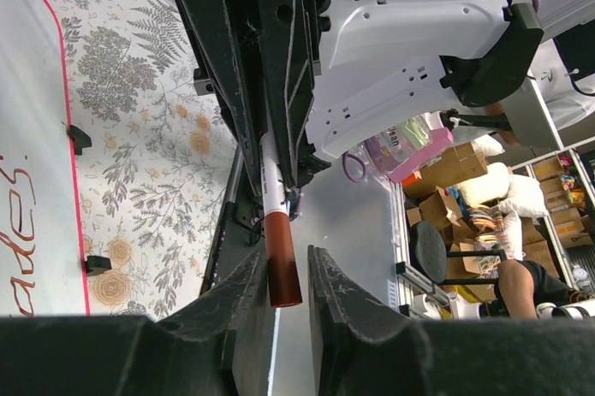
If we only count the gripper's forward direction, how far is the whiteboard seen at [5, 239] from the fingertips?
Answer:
0.064 m
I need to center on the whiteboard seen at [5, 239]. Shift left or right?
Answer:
left
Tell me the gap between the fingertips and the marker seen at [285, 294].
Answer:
0.018 m
